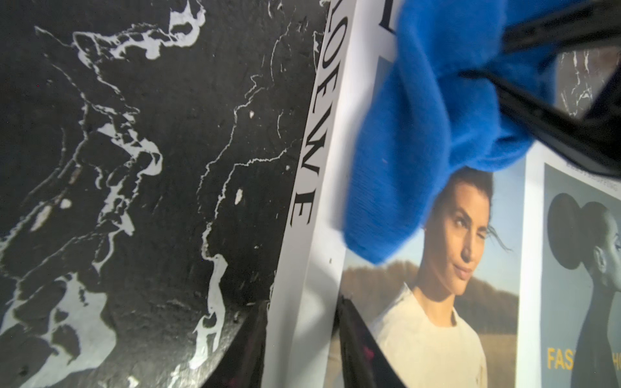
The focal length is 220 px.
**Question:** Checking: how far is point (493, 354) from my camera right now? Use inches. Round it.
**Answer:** Roughly 4 inches from the viewpoint.

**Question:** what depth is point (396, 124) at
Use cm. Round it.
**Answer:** It's roughly 9 centimeters from the lens.

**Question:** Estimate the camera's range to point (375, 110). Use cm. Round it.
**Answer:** I'd say 9 centimeters.

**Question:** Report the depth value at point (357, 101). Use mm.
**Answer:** Its depth is about 97 millimeters.

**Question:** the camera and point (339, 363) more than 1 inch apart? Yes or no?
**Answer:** yes

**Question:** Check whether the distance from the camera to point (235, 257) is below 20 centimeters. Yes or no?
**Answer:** yes

